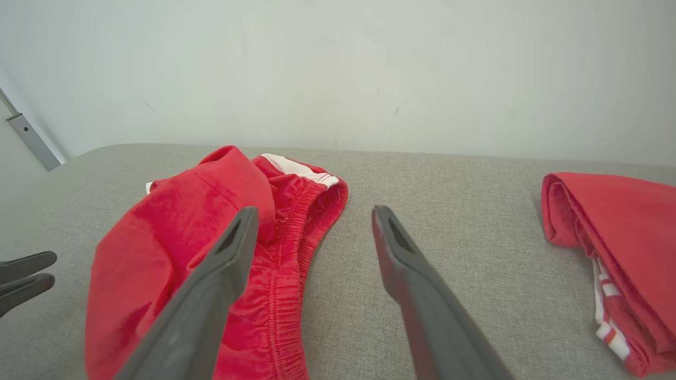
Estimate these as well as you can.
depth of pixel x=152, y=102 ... 61.9 cm
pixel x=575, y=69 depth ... 38.6 cm
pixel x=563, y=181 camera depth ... 23.1 cm
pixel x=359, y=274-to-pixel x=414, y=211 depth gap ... 5.1 cm
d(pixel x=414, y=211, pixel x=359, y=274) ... 8.7 cm
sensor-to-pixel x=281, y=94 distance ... 52.4 cm
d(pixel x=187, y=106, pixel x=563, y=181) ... 64.7 cm
